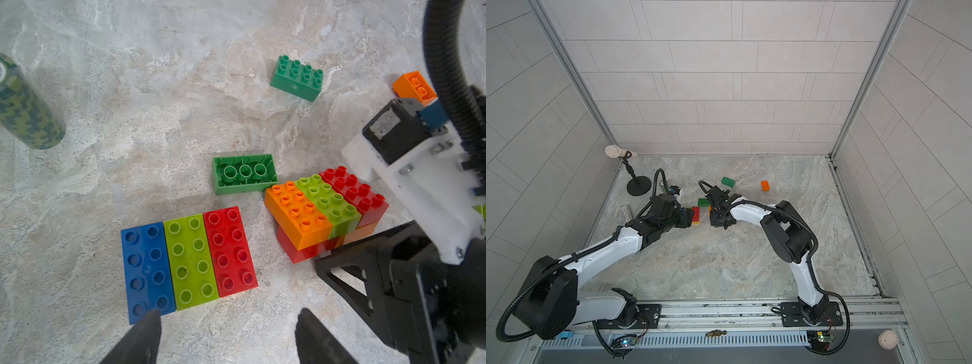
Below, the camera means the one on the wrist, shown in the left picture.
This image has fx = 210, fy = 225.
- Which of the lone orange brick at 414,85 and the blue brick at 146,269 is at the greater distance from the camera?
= lone orange brick
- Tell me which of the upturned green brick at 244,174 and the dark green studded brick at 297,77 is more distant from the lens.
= dark green studded brick
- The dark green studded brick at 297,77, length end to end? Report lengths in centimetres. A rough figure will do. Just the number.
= 6
